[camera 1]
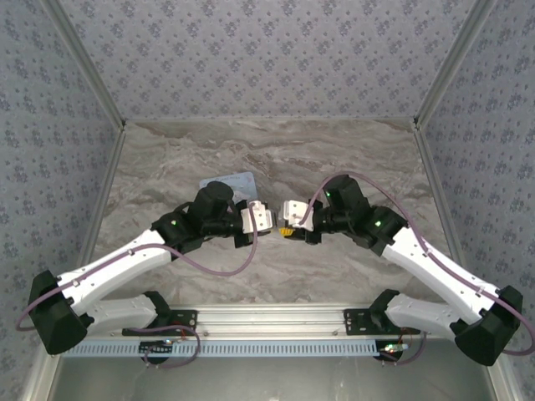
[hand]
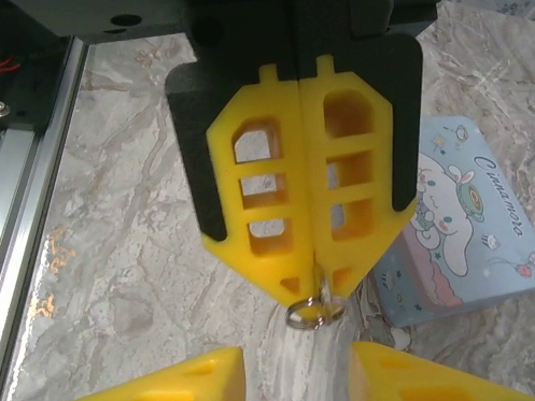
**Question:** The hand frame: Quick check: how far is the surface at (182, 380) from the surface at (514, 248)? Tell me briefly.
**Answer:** 33.4 cm or so.

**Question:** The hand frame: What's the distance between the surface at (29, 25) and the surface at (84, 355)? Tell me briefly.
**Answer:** roughly 28.3 cm

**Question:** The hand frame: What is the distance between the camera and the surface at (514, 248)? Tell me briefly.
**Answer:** 33.0 cm, roughly.

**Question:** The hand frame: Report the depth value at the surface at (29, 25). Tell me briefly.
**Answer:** Estimated at 37.6 cm.

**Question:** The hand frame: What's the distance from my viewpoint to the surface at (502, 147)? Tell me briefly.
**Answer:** Approximately 50.3 cm.

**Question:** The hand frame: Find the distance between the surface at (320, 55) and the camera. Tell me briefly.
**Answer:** Depth: 8.0 cm.

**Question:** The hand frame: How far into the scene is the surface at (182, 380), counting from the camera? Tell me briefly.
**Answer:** Around 7.5 cm.

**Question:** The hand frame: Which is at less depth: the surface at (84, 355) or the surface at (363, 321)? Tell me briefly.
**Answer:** The surface at (84, 355) is nearer the lens.

